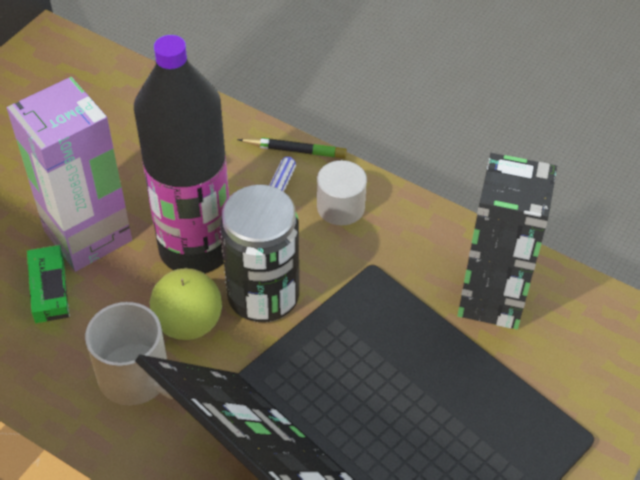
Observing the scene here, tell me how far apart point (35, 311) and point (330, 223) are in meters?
0.36

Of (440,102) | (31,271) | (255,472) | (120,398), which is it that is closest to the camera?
(255,472)

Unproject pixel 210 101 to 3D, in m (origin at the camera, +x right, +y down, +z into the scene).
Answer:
(-0.109, -0.137, 1.090)

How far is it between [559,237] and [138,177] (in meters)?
1.36

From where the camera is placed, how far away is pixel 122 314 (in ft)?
3.79

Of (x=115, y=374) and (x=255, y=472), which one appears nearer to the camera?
(x=255, y=472)

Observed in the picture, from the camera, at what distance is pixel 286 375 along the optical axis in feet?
3.83

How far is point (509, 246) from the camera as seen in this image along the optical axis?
3.656ft

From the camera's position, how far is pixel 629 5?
9.744 feet

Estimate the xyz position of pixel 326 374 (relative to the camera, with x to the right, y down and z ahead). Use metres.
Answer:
(0.007, 0.143, 1.170)

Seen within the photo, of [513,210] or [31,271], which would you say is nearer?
[513,210]

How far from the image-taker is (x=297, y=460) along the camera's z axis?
1.02 m

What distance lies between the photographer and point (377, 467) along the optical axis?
1.10m

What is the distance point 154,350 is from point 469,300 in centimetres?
34.6

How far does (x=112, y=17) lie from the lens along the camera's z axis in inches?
114.94

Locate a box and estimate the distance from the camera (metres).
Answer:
[506, 239], 1.107 metres

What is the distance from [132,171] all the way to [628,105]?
1.72 meters

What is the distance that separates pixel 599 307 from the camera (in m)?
1.24

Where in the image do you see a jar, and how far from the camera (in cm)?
[261, 253], 112.0 cm
